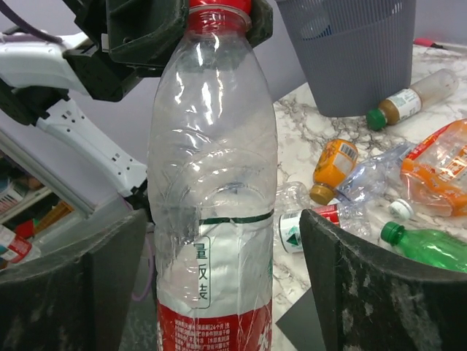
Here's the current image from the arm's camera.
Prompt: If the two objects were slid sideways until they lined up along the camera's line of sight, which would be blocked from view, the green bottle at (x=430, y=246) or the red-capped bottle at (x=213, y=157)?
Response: The green bottle.

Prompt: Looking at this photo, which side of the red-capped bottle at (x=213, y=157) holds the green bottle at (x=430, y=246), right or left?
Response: Right.

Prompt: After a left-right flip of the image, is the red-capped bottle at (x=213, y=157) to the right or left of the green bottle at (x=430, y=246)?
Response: Right.

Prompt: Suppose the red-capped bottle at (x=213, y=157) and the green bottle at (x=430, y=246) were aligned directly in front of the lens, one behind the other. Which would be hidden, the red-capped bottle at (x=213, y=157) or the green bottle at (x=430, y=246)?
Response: The green bottle.

